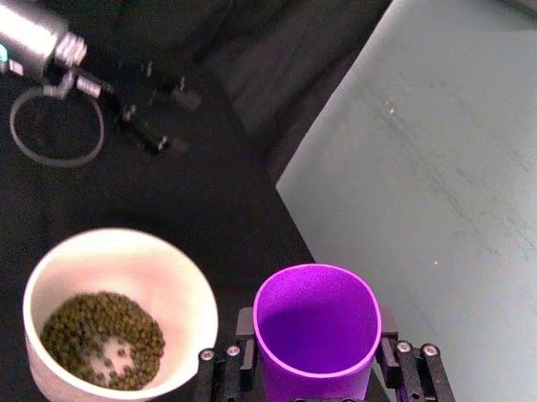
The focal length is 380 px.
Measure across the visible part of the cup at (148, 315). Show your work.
Actual size ≈ 13.1 cm
Edge pixels: (25, 329), (216, 308)
Size in pixels = sqrt((216 - 25)^2 + (329 - 308)^2) = 192 px
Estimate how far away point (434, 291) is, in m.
0.721
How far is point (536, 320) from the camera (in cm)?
59.5
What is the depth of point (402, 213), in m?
0.795
